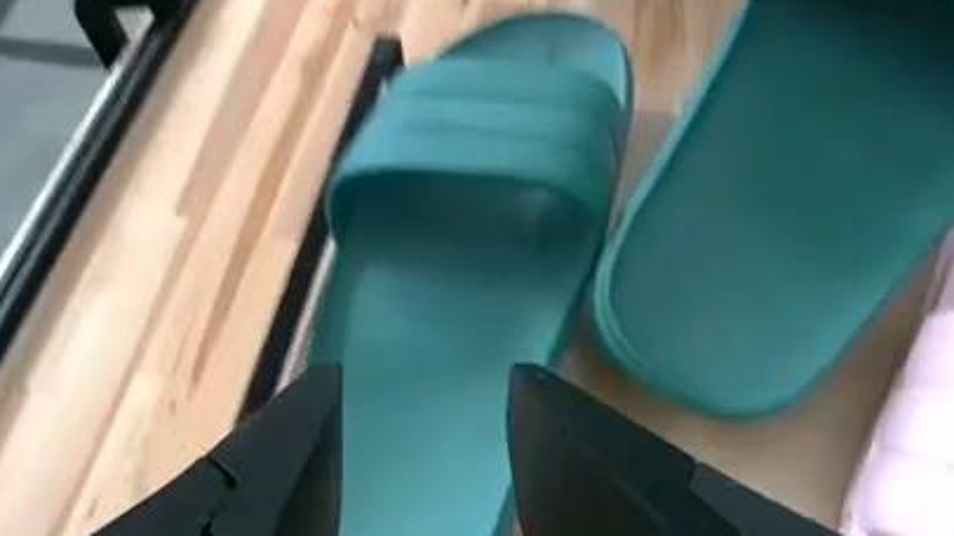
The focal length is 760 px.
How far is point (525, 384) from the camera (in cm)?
9.7
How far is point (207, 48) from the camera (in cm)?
63.4
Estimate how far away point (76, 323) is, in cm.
51.0
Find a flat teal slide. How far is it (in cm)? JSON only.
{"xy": [471, 264], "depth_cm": 27.5}
